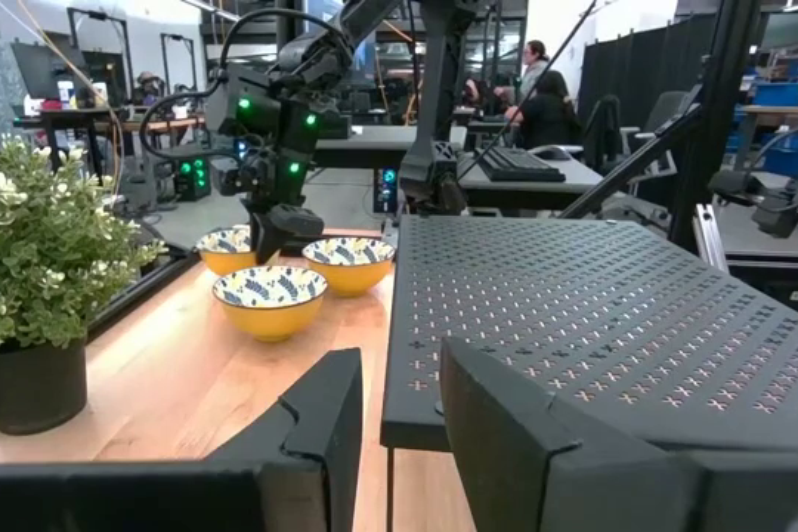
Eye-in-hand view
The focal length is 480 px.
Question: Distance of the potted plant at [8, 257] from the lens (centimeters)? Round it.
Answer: 29

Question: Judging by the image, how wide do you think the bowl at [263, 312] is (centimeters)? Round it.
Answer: 10

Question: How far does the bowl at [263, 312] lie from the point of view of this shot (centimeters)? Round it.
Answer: 47

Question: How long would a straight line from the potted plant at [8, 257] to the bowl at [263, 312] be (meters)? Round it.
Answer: 0.22

